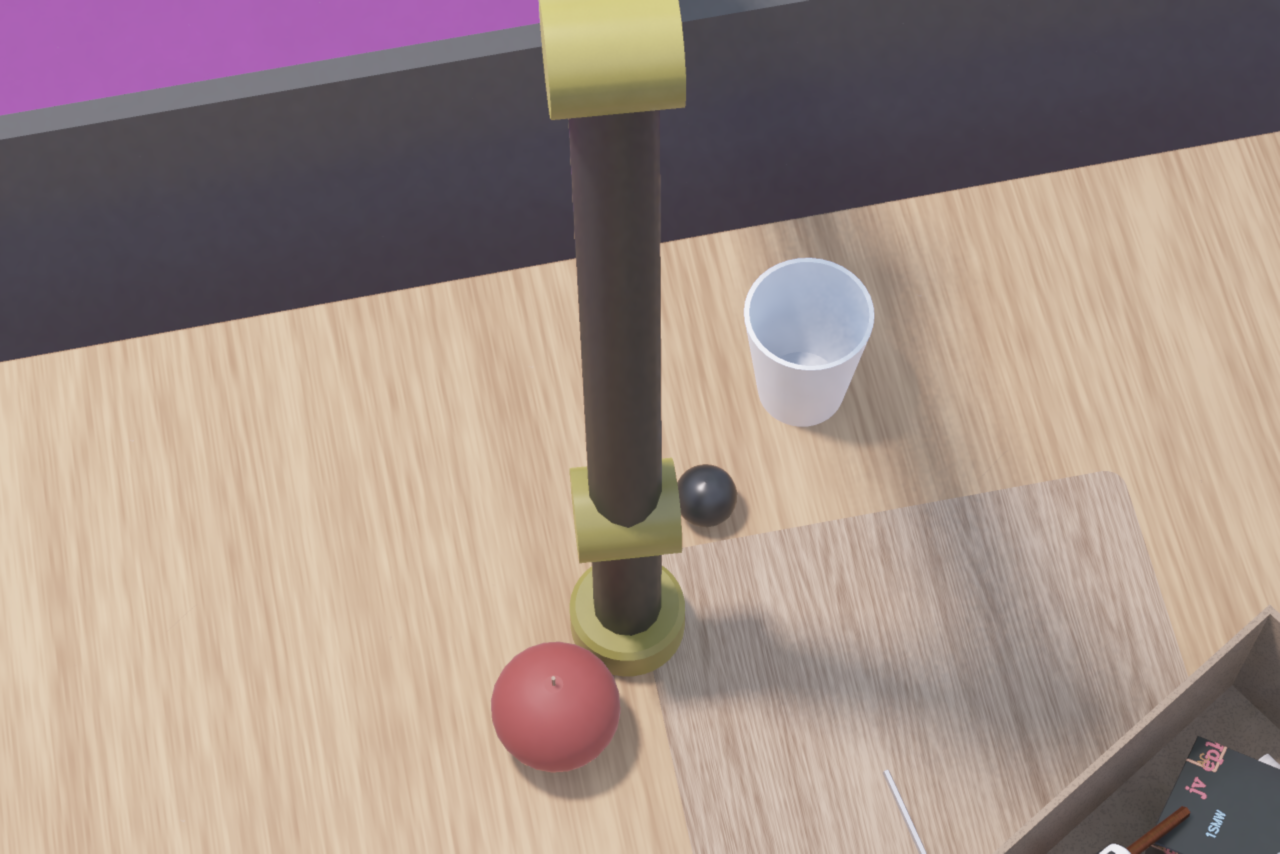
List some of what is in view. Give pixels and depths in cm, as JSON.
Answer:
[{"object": "ball", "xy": [706, 495], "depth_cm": 172.0}]

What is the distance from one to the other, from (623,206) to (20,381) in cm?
69.4

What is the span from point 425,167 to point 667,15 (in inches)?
29.31

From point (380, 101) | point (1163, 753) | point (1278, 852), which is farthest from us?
point (380, 101)

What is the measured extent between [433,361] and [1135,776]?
0.559 m

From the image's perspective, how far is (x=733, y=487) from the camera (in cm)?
173.3

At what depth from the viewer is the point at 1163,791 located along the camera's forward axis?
1.662 metres

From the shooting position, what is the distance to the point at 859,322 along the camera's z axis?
5.706ft

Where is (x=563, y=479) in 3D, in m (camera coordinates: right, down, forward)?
(-0.053, 0.036, 1.772)

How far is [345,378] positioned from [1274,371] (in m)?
0.652

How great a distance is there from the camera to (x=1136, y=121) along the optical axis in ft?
6.729

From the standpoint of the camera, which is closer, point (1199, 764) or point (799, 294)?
point (1199, 764)

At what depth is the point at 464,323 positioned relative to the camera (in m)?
1.830

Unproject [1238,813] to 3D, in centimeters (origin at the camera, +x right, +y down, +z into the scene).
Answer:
(36.6, 23.6, 157.6)

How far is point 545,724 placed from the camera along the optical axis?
5.294ft

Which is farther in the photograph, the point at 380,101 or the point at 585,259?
the point at 380,101

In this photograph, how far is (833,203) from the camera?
2064mm

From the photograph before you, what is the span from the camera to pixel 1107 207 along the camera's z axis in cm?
187.4
